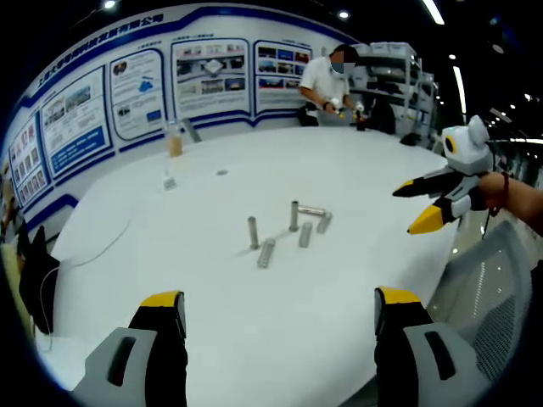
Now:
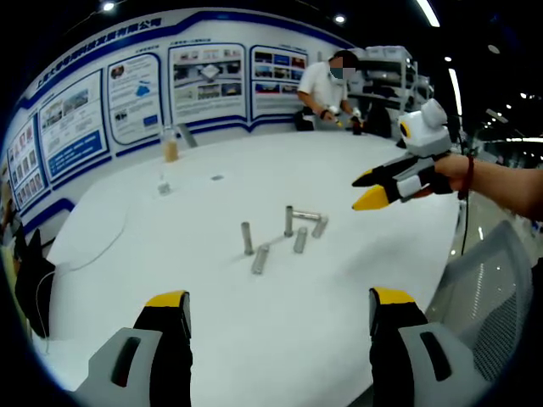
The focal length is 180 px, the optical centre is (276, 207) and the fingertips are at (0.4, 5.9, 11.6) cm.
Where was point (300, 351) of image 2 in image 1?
[304, 345]
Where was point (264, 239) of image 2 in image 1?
[269, 234]
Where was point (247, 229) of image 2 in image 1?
[253, 224]
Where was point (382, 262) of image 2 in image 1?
[384, 258]
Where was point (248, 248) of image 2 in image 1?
[253, 242]
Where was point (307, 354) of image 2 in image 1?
[311, 348]
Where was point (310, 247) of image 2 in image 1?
[314, 241]
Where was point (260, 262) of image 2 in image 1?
[266, 256]
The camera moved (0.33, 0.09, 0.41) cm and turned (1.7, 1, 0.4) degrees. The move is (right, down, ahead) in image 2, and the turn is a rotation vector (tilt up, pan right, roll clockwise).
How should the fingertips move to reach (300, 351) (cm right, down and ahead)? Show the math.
In image 1: (304, 345)
Lens distortion: too large to triangulate
Estimated depth: about 15.0 cm
Right of the camera: about 2.7 cm
Down from the camera: about 15.8 cm
Offset = (right, down, depth) - fingertips = (2.7, 15.8, 15.0) - (0.4, 5.9, 11.6) = (2.3, 9.9, 3.4) cm
Would the fingertips close on that exact spot? no
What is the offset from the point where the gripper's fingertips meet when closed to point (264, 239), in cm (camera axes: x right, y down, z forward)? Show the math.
In image 1: (269, 234)
Lens distortion: small
Corrected for the turn = (269, 234) rotated by (-1.7, -1, -0.4) degrees = (266, 240)
Disparity in x = 266 - 264 = 2 px, too small to triangulate
Estimated depth: about 31.2 cm
Right of the camera = (x - centre x) * depth / focal length = (264 - 276) * 31.2 / 180 = -2.1 cm
Down from the camera = (y - centre y) * depth / focal length = (239 - 207) * 31.2 / 180 = 5.5 cm
Offset = (right, down, depth) - fingertips = (-2.1, 5.5, 31.2) - (0.4, 5.9, 11.6) = (-2.5, -0.4, 19.6) cm
Would the fingertips close on that exact spot? no
